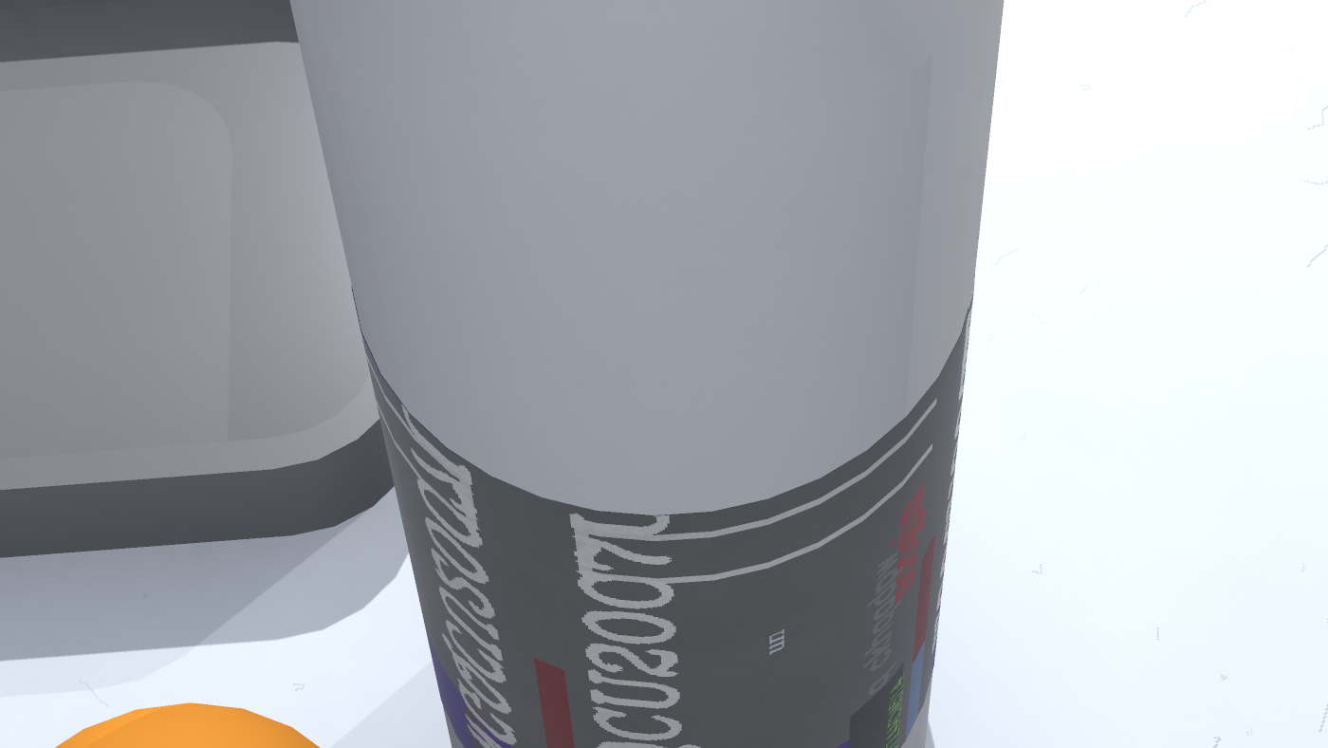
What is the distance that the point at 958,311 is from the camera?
38.7 cm

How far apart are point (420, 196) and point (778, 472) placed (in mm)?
69

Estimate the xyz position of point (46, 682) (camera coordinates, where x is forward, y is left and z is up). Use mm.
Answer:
(543, 117, -58)

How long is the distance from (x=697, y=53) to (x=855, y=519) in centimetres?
10.7

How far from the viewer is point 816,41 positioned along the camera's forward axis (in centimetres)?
31.3

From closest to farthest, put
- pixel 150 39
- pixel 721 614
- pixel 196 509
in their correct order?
pixel 721 614, pixel 196 509, pixel 150 39

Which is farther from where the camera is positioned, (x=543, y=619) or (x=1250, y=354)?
(x=1250, y=354)

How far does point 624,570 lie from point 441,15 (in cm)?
10.6

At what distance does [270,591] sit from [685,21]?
26.9 cm

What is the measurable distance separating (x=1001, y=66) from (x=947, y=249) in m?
0.259

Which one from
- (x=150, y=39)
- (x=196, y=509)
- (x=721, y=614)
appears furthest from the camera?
(x=150, y=39)

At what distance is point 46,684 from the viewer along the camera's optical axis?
543 mm

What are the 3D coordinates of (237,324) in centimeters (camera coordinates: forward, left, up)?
(58.2, 8.7, 1.0)

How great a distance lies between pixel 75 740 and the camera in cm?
47.2

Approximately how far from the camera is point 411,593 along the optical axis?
55.1 cm

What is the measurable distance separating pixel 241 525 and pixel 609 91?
0.262 metres

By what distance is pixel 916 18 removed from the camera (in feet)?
1.047

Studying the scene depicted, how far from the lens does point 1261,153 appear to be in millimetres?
601

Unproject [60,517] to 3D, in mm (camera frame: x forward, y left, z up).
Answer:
(547, 115, -27)

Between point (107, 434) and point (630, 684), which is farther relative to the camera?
point (107, 434)

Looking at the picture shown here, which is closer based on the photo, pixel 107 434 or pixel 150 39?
pixel 107 434

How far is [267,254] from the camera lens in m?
0.592

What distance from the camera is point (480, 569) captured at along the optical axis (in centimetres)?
41.2
